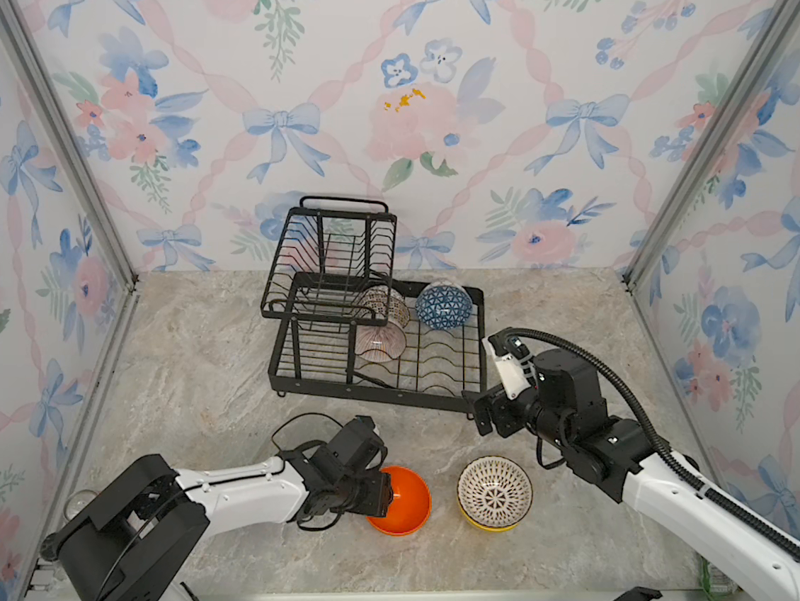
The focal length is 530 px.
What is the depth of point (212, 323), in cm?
114.8
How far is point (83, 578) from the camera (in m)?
0.446
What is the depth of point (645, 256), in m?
1.196
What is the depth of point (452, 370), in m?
1.057
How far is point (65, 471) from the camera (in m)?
0.975
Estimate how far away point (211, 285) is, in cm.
121.6
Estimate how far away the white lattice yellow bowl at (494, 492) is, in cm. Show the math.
Edges: (494, 454), (494, 531)
Actual span ≈ 11.8 cm
Span in the image = 531 - 454 = 77 px
Distance = focal length * actual span / span in the image = 530 * 11.8 / 77 = 81.2 cm
